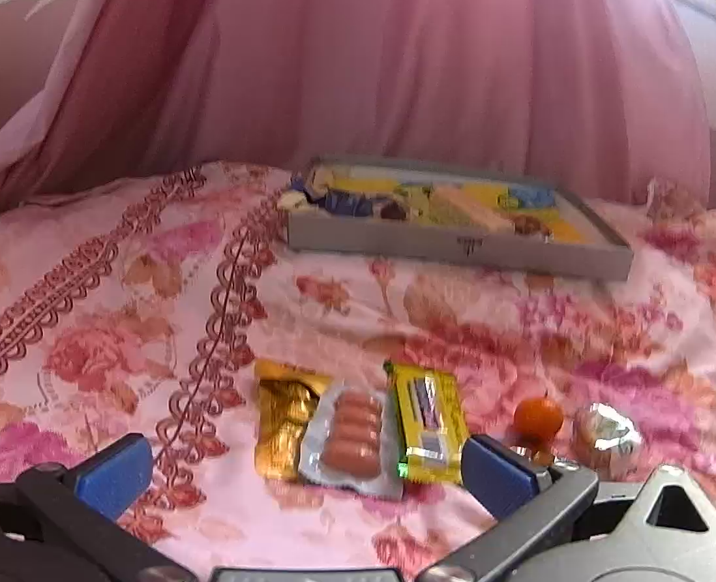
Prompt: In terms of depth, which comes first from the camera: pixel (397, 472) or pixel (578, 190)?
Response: pixel (397, 472)

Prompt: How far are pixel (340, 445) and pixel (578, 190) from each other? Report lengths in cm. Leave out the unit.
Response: 71.5

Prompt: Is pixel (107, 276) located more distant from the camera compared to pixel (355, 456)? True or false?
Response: true

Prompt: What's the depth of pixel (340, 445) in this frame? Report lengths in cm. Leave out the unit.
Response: 28.2

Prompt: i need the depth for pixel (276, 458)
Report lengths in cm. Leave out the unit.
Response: 27.1

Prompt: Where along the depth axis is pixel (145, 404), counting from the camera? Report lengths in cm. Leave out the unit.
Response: 29.0

